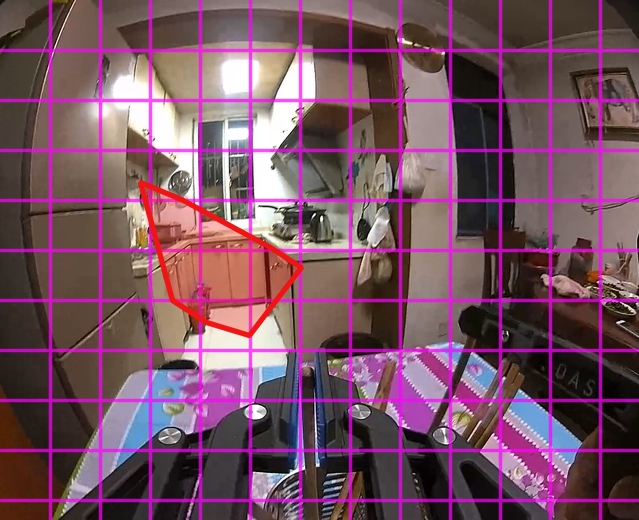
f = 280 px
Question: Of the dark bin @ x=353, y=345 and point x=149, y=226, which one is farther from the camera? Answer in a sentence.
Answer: Of point x=149, y=226 and the dark bin @ x=353, y=345, the more distant from the viewpoint is point x=149, y=226.

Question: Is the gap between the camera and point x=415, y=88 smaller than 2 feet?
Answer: No.

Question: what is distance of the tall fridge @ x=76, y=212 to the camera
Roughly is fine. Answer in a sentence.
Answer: In this image, the depth of the tall fridge @ x=76, y=212 is roughly 2 feet.

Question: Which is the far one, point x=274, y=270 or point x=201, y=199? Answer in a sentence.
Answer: For point x=274, y=270 versus point x=201, y=199, the deeper object is point x=201, y=199.

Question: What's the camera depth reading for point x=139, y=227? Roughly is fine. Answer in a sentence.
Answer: Point x=139, y=227 is at a depth of 8 feet.

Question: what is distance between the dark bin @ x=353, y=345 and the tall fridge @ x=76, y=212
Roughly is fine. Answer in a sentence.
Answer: The tall fridge @ x=76, y=212 lies at a distance from the dark bin @ x=353, y=345 of about 5 feet.

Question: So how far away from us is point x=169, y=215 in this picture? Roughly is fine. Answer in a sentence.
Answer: Point x=169, y=215 lies at roughly 9 feet from the camera.

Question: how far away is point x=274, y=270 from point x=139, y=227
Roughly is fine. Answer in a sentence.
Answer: In the real scene, point x=139, y=227 and point x=274, y=270 are separated by 5 feet, point to point.

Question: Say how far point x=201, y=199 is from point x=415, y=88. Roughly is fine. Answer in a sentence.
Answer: Measured point to point, point x=201, y=199 and point x=415, y=88 are 9 feet apart.

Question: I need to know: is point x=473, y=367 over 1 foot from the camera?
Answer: Yes.

